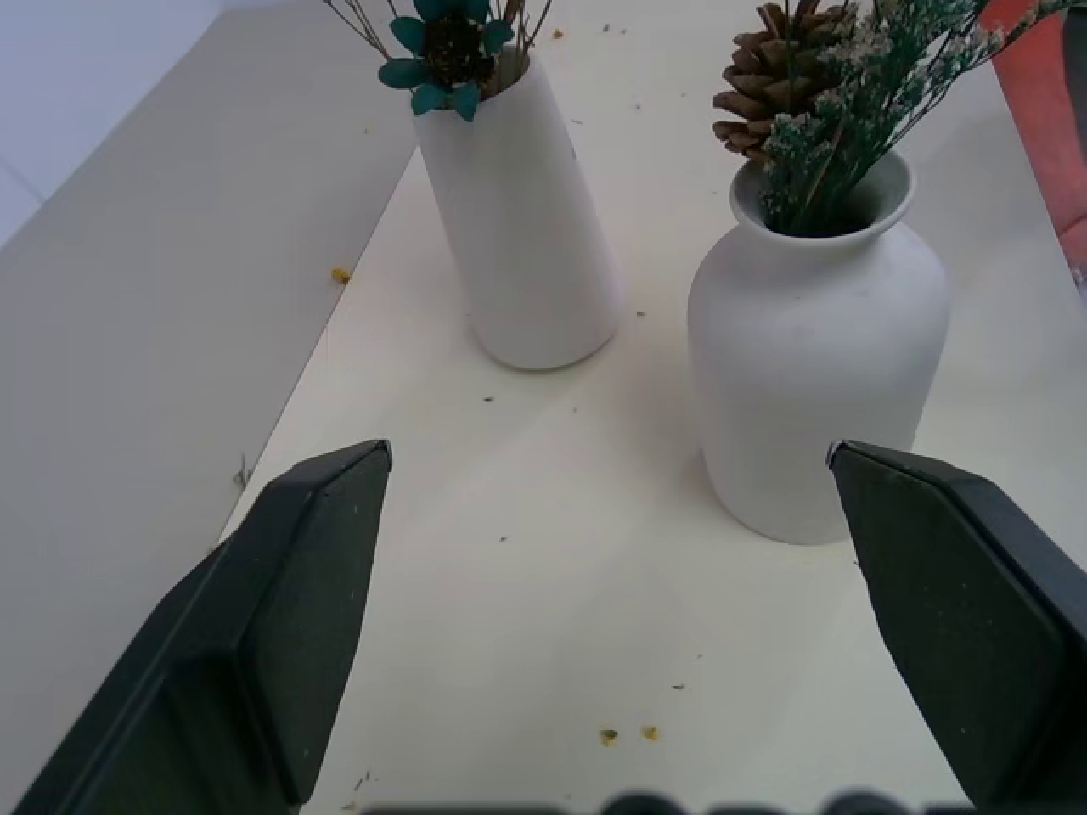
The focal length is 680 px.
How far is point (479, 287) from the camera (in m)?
0.314
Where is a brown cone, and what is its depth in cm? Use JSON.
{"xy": [765, 94], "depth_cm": 16.3}
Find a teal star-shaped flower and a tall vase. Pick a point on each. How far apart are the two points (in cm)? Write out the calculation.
Teal star-shaped flower: pixel (454, 43), depth ≈ 22.3 cm
Tall vase: pixel (817, 335), depth ≈ 18.2 cm
Difference across the image ≈ 14.6 cm
Depth difference = 22.3 - 18.2 = 4.1 cm
Total distance = sqrt(difference across the image^2 + depth difference^2) = sqrt(14.6^2 + 4.1^2) = 15.2 cm
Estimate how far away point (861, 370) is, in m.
0.185
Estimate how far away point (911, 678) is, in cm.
8.3
